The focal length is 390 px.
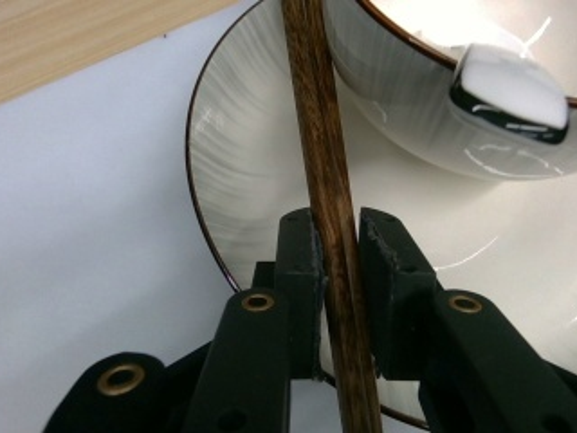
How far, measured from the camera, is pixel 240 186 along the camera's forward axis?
134mm

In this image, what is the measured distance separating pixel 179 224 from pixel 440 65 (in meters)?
0.10

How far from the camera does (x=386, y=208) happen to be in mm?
143

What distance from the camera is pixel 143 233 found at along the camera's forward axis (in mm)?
144

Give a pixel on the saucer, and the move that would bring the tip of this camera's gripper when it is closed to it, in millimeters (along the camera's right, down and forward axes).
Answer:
(247, 136), offset (-29, -37, 31)

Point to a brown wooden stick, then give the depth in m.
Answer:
(318, 109), 0.099 m

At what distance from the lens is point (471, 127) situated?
0.09 m

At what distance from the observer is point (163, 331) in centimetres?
13.0

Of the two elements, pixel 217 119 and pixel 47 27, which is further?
pixel 47 27

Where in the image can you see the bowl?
[408,100]

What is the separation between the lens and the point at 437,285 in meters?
0.07

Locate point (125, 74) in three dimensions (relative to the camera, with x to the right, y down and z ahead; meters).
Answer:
(-0.071, -0.062, 0.173)

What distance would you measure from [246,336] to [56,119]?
146 millimetres

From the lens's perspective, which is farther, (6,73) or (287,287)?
(6,73)

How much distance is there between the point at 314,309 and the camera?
0.245ft

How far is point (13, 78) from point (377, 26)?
0.19m

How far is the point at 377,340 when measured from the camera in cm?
8.0

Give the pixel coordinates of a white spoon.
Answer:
[509,92]

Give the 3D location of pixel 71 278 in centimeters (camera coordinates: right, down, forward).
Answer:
(-7.5, 2.1, 13.7)

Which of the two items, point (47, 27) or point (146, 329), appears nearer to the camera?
point (146, 329)

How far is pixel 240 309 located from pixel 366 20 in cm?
7.0
